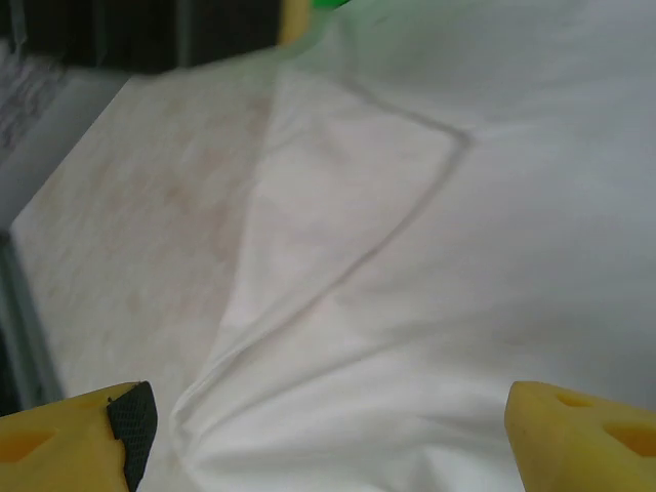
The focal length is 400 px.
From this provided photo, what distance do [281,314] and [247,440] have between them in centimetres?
7.9

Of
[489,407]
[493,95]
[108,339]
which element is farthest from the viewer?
[108,339]

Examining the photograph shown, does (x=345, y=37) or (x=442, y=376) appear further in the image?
(x=345, y=37)

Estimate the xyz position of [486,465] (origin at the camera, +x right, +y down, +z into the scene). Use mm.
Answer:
(72, 98, 182)

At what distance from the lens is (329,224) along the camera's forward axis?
28.1 centimetres

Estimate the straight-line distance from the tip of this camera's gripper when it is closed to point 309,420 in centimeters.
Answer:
15.1

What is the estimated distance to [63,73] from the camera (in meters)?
0.550

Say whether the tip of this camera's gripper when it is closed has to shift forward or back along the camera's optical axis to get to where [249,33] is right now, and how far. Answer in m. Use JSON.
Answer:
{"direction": "forward", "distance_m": 0.034}

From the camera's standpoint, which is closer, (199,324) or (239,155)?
(199,324)

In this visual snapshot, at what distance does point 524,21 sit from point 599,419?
11.28 inches

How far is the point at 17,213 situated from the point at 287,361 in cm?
57.1

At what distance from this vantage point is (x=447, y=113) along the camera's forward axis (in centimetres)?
27.1

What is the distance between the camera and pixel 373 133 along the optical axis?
296 millimetres

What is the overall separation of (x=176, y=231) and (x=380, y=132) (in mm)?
199

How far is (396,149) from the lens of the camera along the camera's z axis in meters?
0.280

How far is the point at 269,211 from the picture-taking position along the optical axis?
0.315 meters

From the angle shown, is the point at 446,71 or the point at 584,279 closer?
the point at 584,279

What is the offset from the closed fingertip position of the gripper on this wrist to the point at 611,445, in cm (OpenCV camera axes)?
(4.4, -0.5, -3.0)

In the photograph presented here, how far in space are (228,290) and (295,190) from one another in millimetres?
92

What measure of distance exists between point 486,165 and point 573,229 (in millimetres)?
63

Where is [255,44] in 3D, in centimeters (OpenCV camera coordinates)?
(-2.4, -6.7, 13.0)

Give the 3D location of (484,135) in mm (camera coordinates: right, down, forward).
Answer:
(98, -72, 251)

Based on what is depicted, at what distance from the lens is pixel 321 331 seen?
0.250 meters

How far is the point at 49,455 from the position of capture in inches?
2.45

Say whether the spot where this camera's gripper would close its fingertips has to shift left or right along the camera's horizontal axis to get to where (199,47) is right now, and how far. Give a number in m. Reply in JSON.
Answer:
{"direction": "left", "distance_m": 0.039}

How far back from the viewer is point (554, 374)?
18.4cm

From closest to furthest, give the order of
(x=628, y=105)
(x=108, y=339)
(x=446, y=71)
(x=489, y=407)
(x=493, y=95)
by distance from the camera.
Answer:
(x=489, y=407) → (x=628, y=105) → (x=493, y=95) → (x=446, y=71) → (x=108, y=339)
